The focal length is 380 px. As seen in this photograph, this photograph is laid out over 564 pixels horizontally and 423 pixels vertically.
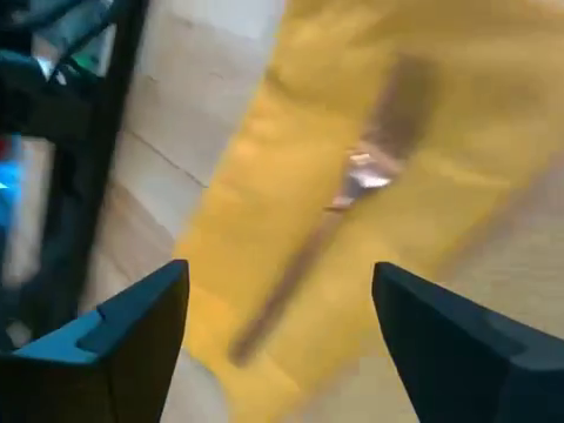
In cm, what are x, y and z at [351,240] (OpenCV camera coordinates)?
(2.9, 1.2, 16.6)

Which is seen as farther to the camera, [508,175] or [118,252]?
[118,252]

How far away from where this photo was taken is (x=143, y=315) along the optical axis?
69mm

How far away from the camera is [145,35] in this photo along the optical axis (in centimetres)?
26.5

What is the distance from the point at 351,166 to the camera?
17.1 cm

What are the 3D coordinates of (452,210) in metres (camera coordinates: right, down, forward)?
(0.063, 0.000, 0.147)

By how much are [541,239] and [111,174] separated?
11.15 inches

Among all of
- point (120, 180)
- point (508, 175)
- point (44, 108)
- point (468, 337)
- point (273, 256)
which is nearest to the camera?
point (468, 337)

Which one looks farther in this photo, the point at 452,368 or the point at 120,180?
the point at 120,180

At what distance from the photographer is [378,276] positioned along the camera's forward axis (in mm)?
104

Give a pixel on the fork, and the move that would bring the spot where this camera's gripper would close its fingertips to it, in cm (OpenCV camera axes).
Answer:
(296, 266), offset (0.7, 0.7, 7.5)

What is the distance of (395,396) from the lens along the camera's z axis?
0.172m

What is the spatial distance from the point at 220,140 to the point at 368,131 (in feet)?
0.312

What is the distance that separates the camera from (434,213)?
148mm

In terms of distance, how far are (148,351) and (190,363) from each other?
204 millimetres

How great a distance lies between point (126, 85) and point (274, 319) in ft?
0.664

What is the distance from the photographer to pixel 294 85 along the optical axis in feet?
0.616

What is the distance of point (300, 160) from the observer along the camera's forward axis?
18.5cm
